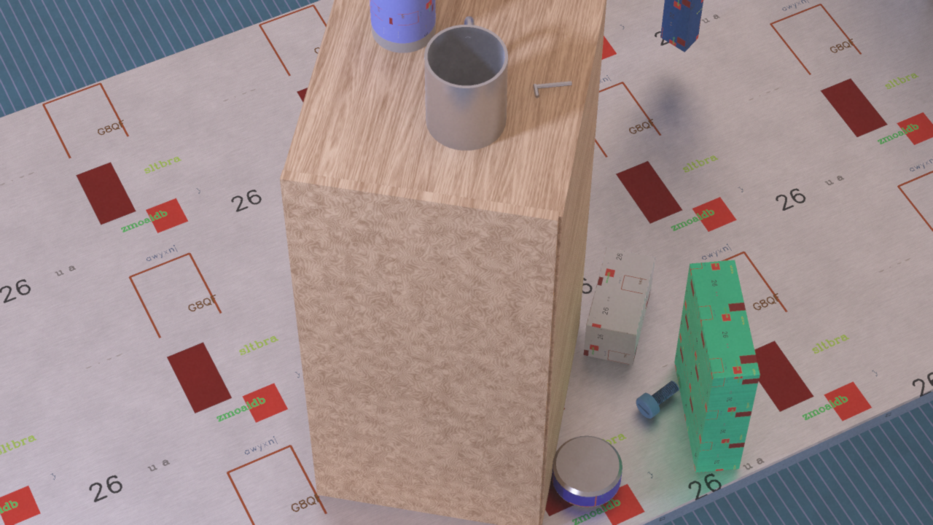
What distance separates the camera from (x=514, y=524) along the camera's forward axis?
2.50 meters

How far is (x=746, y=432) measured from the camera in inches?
97.62

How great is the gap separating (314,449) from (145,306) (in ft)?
1.26

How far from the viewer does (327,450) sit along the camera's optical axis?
2.44 metres

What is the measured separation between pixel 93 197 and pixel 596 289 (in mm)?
701

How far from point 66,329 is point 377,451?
503 millimetres

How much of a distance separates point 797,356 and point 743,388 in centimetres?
27.5

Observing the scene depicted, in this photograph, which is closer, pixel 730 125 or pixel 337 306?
pixel 337 306

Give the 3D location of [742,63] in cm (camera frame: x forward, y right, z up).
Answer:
(293.2, 39.1, 28.2)

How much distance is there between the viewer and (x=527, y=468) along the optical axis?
2382 millimetres

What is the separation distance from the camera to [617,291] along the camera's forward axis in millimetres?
2619

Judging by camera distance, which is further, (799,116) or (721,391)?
(799,116)

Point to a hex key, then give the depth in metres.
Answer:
(549,85), 2.078 metres

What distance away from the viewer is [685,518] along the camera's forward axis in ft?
10.75

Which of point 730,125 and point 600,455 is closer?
point 600,455

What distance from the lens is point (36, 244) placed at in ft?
9.01

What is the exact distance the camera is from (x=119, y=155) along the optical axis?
111.59 inches

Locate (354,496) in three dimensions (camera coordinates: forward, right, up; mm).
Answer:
(2515, -136, -284)
